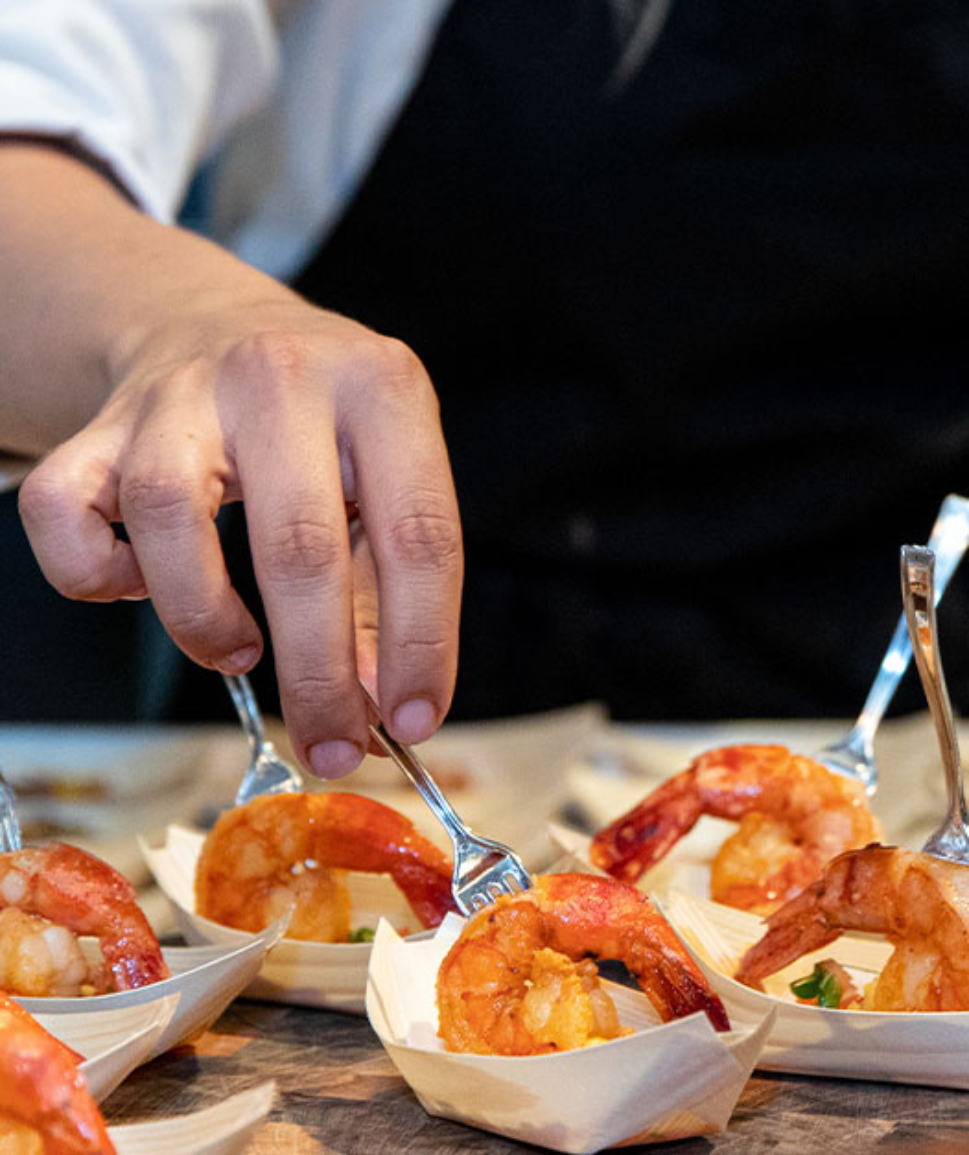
### What's your best estimate of how long the cooked shrimp at pixel (765, 816) is? Round it. Tell me briefly.
Roughly 7 cm.

